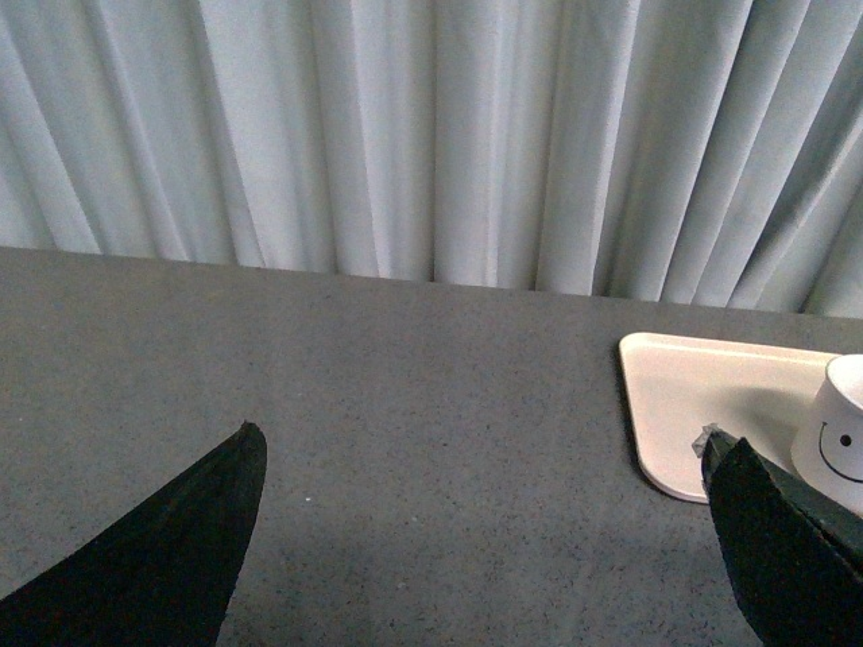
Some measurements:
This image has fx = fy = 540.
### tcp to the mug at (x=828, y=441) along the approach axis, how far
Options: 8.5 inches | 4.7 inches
8.5 inches

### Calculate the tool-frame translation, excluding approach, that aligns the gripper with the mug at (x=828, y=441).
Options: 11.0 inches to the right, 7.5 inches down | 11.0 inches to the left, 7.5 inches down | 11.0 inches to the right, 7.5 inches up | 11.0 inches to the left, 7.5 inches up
11.0 inches to the right, 7.5 inches down

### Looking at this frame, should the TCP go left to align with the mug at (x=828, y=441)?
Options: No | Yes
No

